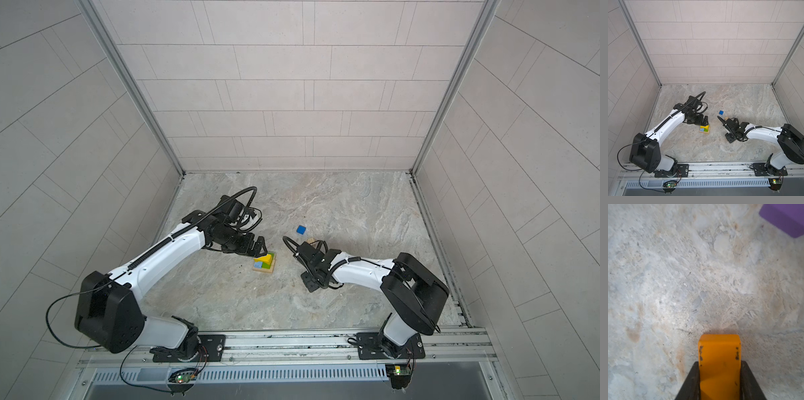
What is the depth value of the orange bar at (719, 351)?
8.2cm
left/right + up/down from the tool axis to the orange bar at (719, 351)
right by 0.0cm, then up by 2.1cm
